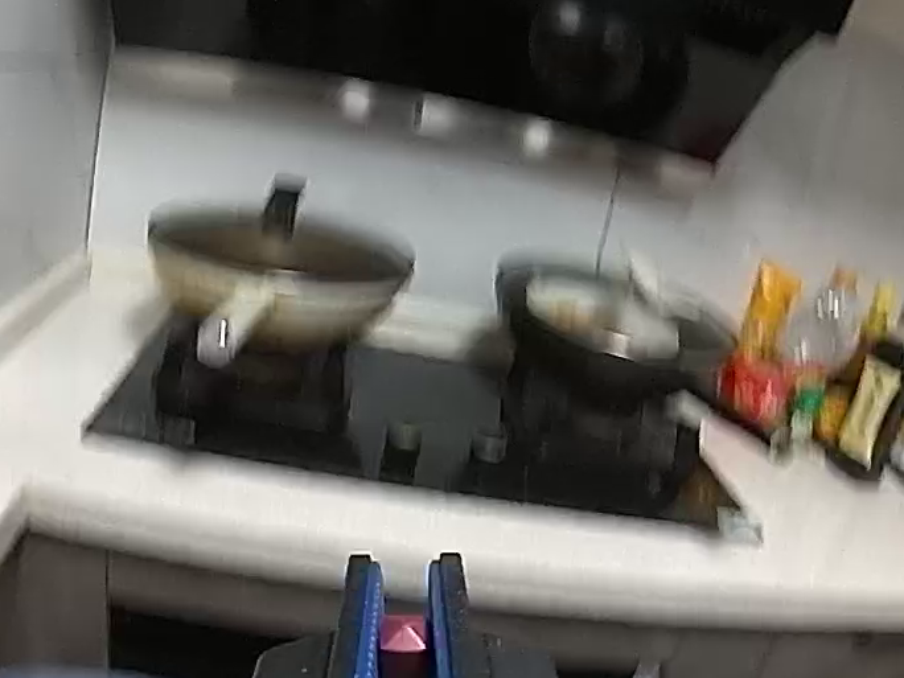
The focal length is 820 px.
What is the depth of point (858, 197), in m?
1.224
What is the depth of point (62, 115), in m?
0.978
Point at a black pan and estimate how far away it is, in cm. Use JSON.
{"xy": [625, 357], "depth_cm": 88.6}
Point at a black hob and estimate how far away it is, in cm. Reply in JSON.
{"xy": [611, 469], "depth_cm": 95.9}
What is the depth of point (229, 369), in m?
0.965
